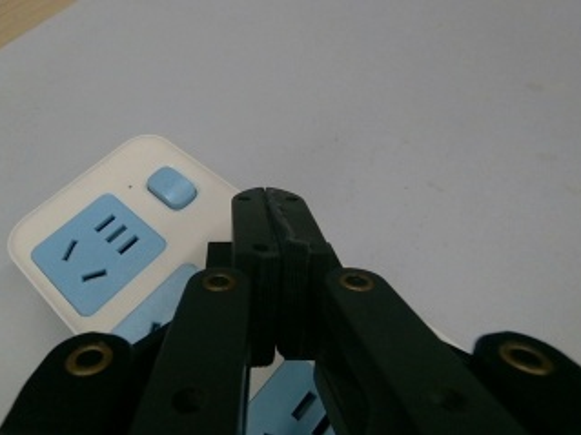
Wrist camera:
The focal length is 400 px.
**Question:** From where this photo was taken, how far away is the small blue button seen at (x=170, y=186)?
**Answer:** 0.139 m

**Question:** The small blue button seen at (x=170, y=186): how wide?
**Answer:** 0.011 m

